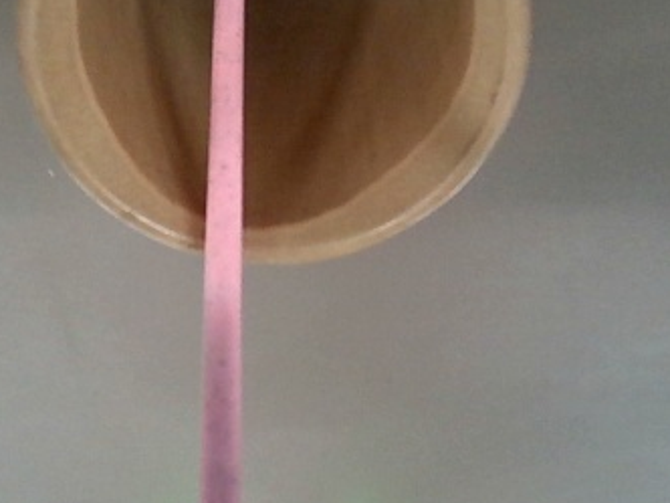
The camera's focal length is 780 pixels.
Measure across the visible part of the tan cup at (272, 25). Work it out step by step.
Physical size ≈ 8.2 cm
Opposite edges: (19, 25), (529, 25)
Apparent size = 529 − 19 = 510 px
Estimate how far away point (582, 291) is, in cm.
34.7
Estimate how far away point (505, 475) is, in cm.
46.5
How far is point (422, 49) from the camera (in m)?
0.16
